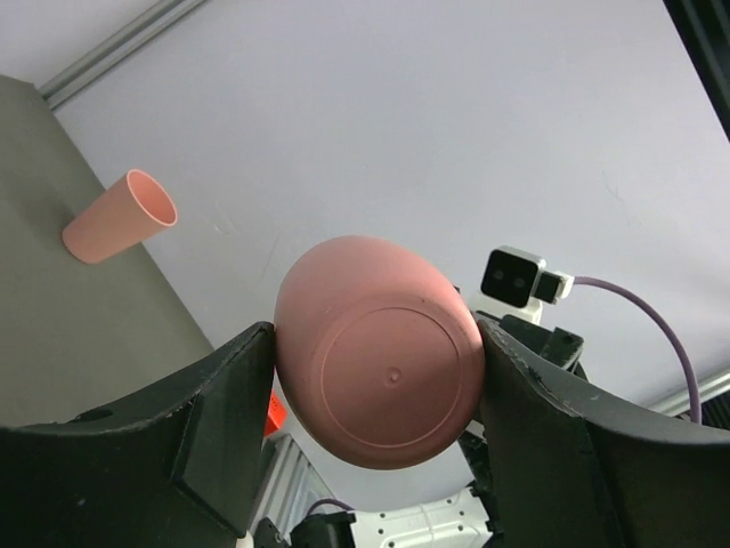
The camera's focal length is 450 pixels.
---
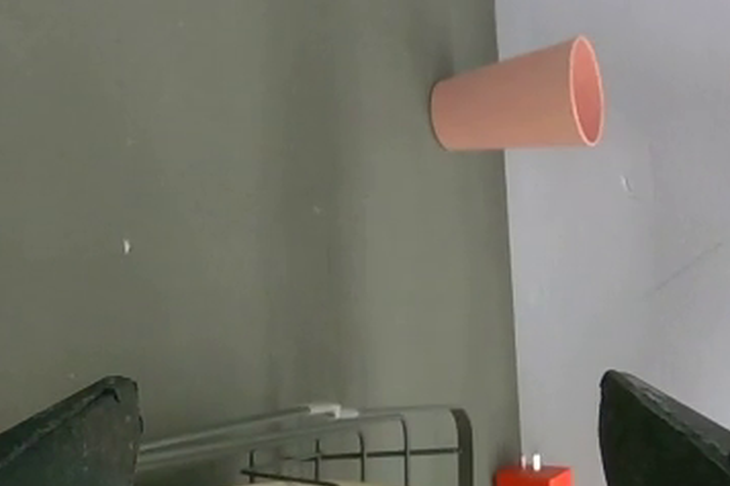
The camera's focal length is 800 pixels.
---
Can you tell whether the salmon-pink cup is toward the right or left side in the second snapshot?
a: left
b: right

b

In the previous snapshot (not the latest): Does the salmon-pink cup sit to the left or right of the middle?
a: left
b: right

a

